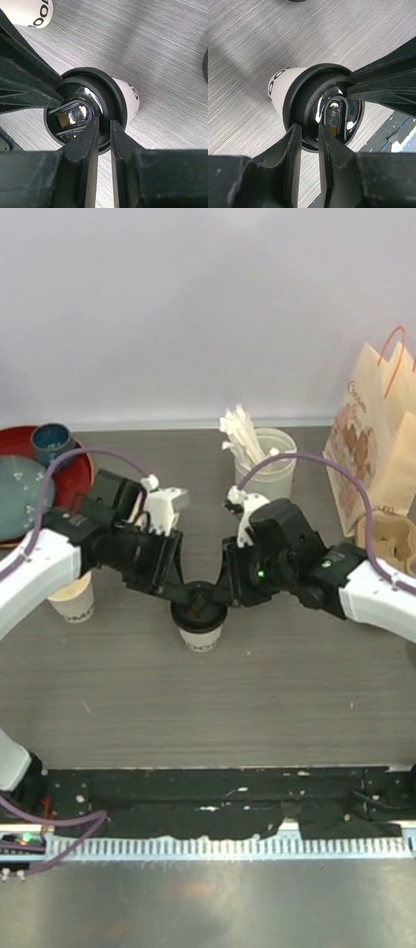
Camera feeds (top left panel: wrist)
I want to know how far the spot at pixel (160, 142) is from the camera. 24.6 cm
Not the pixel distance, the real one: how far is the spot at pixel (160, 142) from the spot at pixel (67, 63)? 20.1 cm
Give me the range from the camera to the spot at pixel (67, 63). 30.0 cm
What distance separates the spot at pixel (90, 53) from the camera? 27.9 cm
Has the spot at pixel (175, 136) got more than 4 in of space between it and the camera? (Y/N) Y
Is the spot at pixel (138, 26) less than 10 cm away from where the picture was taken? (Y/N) N
